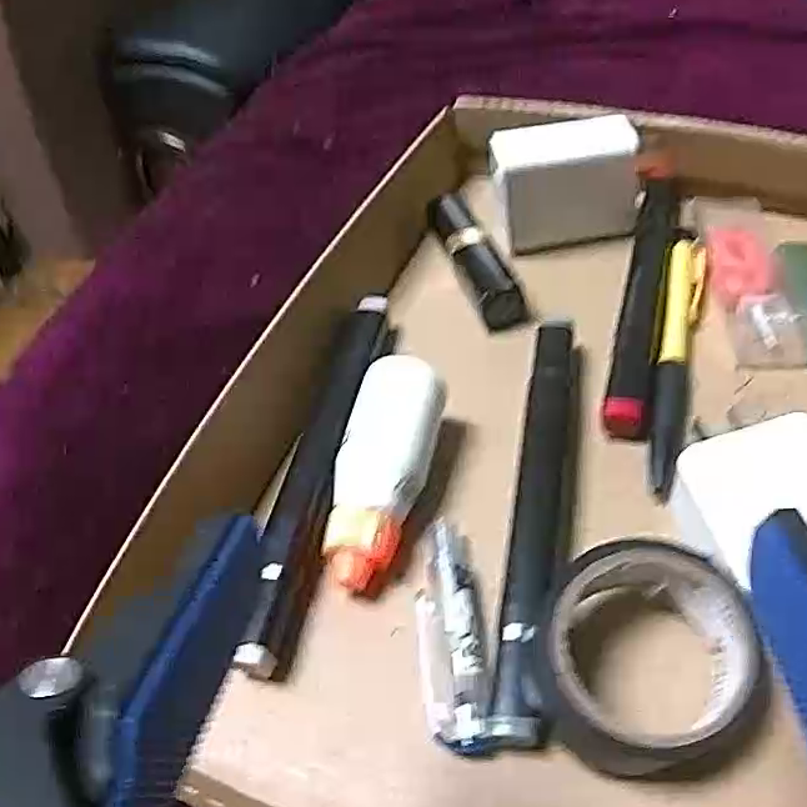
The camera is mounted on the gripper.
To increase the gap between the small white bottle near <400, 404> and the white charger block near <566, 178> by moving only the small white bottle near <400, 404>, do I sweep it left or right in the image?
left

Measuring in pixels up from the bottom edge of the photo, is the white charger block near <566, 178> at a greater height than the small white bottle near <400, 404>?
yes

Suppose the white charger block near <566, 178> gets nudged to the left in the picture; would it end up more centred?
yes

